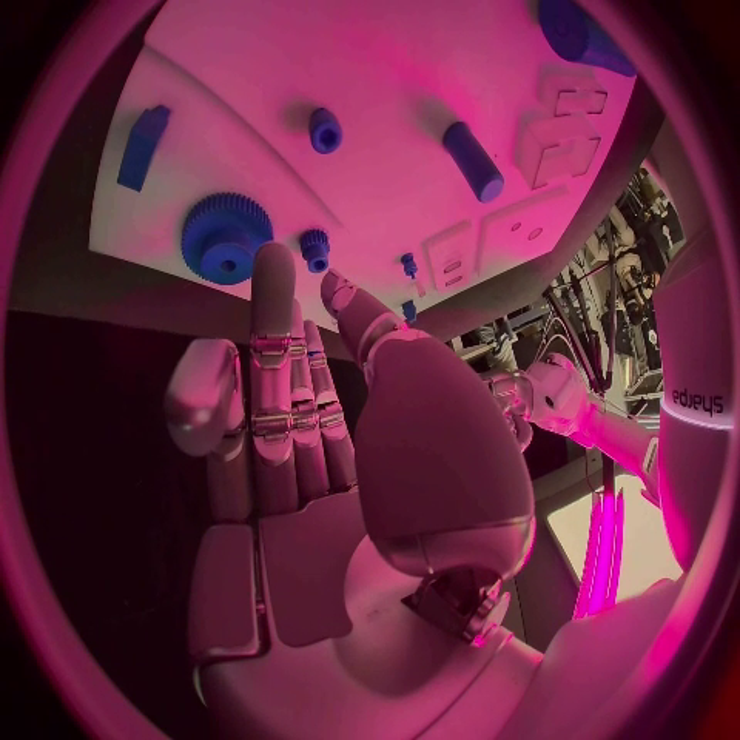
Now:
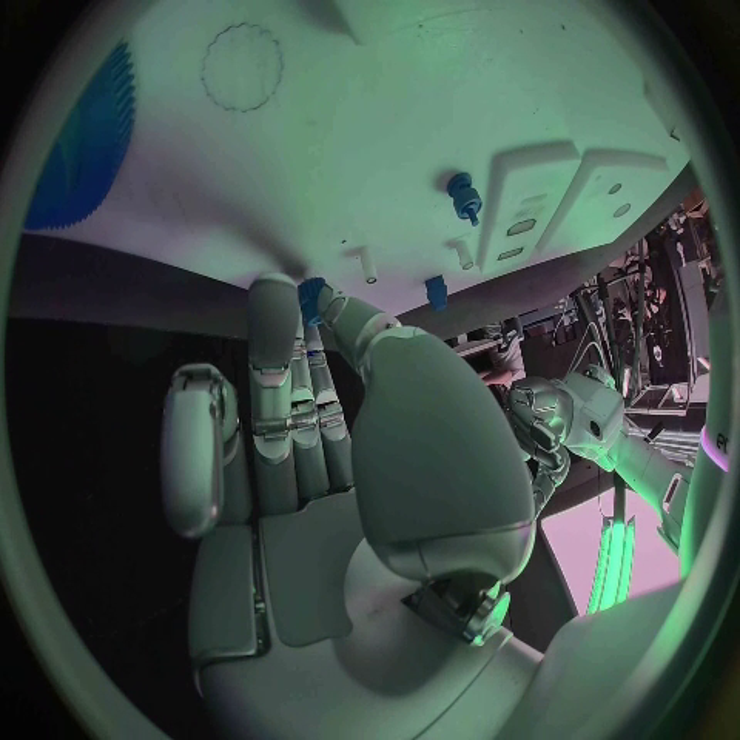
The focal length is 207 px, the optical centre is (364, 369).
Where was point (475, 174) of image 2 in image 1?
[413, 252]
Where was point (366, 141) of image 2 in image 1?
[358, 254]
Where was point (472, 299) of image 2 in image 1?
[444, 312]
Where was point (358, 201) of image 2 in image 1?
[356, 275]
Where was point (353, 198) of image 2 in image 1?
[354, 274]
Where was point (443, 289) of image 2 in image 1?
[413, 309]
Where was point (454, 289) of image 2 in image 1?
[421, 308]
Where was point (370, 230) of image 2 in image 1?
[363, 285]
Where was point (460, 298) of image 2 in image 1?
[430, 312]
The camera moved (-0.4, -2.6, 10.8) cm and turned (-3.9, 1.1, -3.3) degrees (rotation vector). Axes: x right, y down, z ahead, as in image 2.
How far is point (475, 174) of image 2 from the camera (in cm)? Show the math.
Match in image 1: (413, 252)
Lens distortion: too large to triangulate
Estimated depth: about 7.7 cm
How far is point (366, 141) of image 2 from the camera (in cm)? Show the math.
Match in image 1: (358, 254)
Lens distortion: too large to triangulate
Estimated depth: about 5.8 cm
